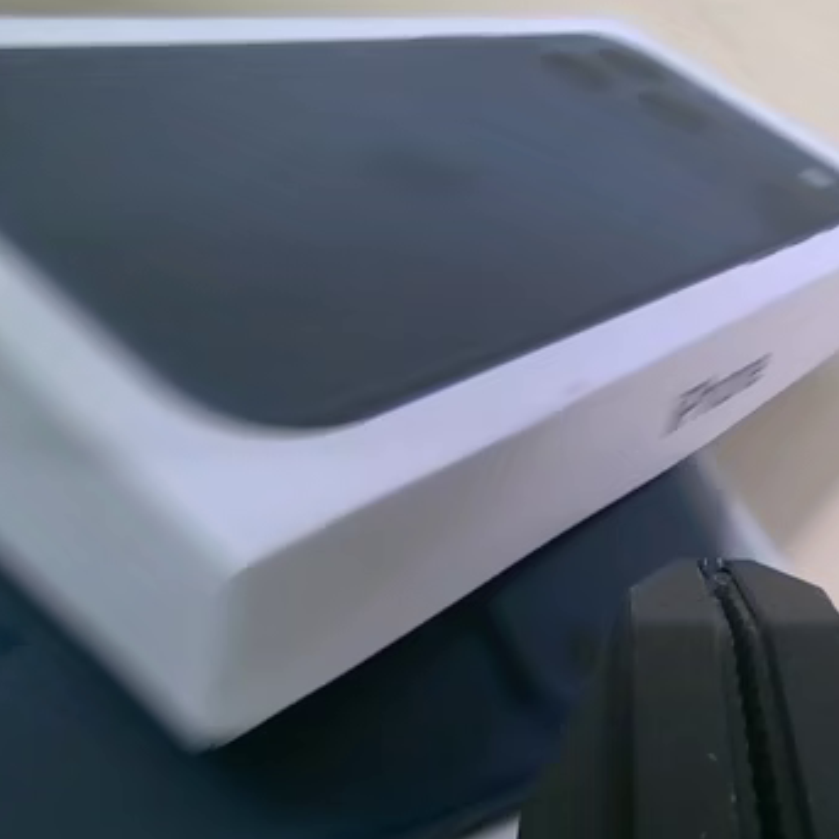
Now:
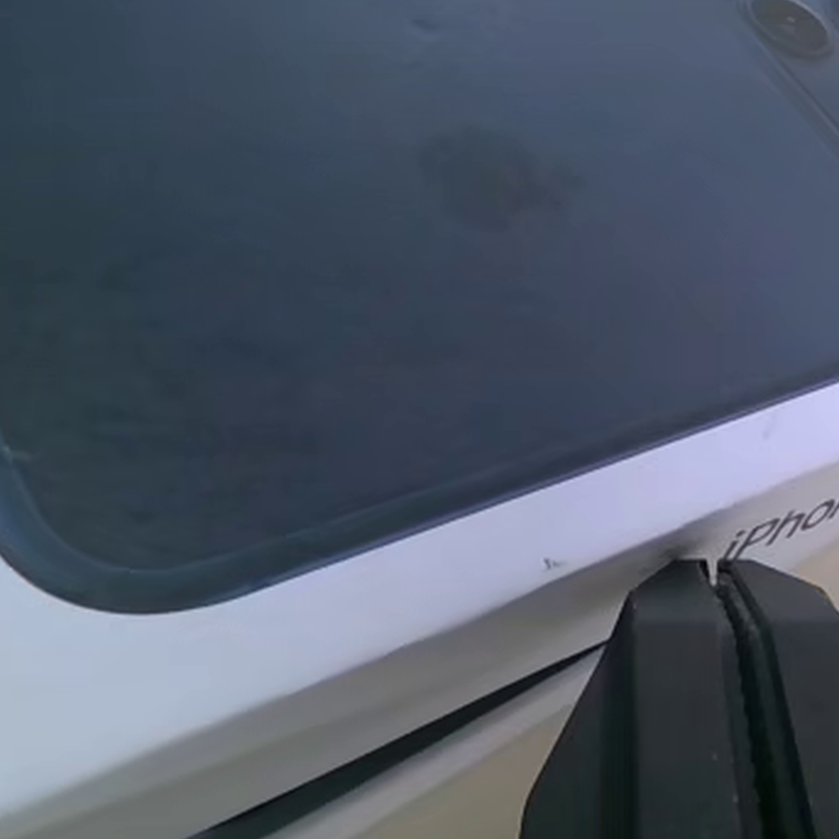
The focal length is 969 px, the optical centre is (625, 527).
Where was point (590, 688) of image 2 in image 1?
on the gripper
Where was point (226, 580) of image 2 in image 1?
moved
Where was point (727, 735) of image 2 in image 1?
on the gripper
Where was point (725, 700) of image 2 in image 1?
on the gripper
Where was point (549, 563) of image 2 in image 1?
moved
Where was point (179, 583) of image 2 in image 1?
moved
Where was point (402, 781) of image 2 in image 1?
out of view
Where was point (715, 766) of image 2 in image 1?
on the gripper
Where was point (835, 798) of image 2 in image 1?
on the gripper
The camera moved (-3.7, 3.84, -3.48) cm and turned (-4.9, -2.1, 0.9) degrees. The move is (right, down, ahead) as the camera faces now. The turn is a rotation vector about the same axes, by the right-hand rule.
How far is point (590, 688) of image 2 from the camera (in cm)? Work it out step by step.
In image 1: it moves with the camera, so can't triangulate
Depth by eye: about 8.0 cm
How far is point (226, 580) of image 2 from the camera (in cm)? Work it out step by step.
In image 1: it moved, so can't triangulate
Depth by eye: about 7.7 cm
